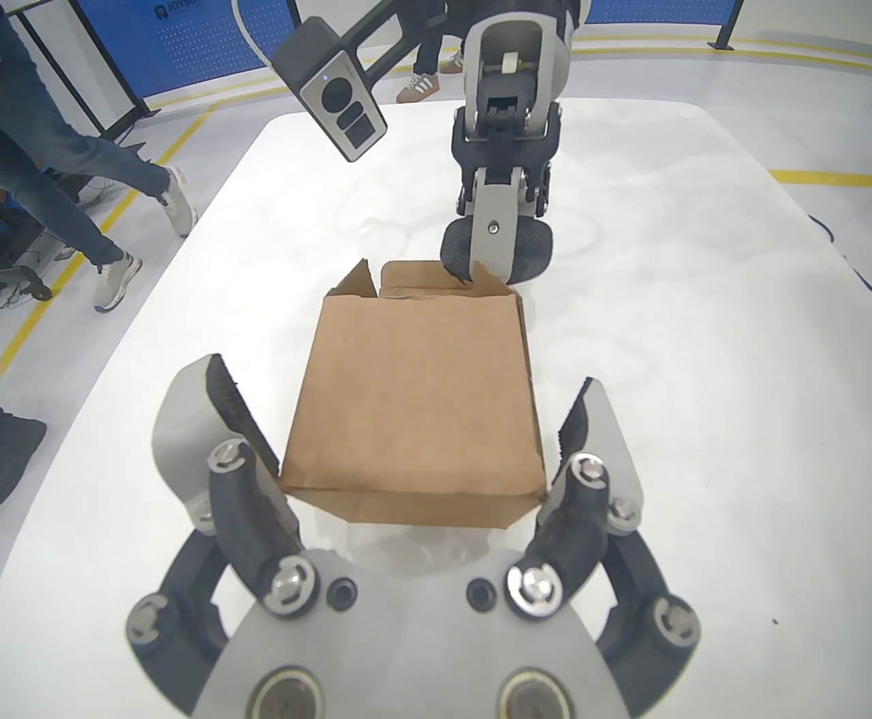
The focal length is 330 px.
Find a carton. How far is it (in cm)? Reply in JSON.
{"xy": [415, 382], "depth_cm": 11.1}
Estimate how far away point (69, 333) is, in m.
1.212
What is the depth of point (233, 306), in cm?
25.7
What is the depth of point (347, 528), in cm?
16.3
